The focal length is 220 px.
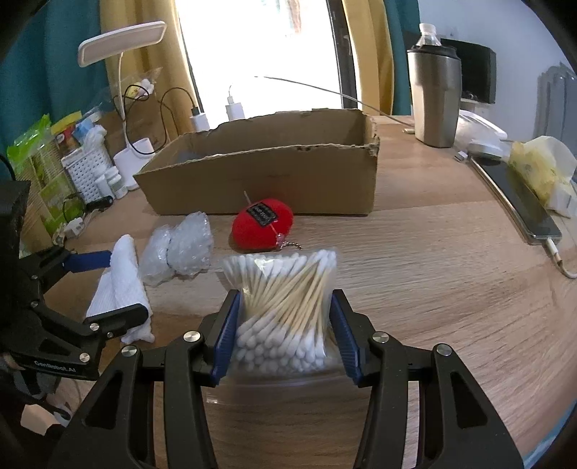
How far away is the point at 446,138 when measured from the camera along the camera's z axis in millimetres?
256

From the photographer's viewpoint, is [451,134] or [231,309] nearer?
[231,309]

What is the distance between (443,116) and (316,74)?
1.122 meters

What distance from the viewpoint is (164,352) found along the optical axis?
69mm

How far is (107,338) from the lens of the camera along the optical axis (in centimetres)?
10.2

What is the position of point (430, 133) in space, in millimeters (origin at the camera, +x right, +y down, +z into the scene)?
(225, -159, 265)

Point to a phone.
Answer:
(519, 201)

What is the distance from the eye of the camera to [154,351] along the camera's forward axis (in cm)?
6.8

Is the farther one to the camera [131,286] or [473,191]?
[473,191]

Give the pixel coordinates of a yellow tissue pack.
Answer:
(537, 169)

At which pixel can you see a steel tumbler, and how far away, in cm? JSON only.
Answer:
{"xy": [436, 97], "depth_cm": 21.7}

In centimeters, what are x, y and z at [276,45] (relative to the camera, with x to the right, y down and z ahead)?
(-4.7, -108.4, 92.4)

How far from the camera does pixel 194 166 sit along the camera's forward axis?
0.180m

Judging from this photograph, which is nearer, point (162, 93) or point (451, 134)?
point (451, 134)

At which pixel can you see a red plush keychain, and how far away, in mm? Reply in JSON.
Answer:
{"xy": [261, 224], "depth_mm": 167}

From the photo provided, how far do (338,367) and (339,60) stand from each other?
1.312m

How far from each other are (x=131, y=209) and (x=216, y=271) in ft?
0.794

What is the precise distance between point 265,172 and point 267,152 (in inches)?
0.75

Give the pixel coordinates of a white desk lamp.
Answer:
[122, 43]

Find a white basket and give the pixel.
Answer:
[86, 169]

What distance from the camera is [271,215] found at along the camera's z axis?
0.171 metres

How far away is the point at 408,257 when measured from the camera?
0.484 feet

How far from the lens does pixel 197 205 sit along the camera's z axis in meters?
0.224
